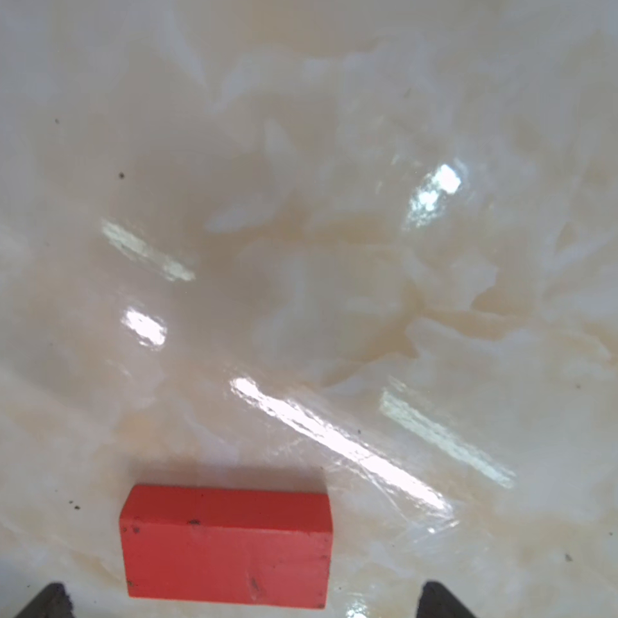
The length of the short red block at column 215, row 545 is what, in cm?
6.0 centimetres

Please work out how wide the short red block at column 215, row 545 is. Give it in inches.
1.3 inches

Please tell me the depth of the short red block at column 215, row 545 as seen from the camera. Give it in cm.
12.4 centimetres

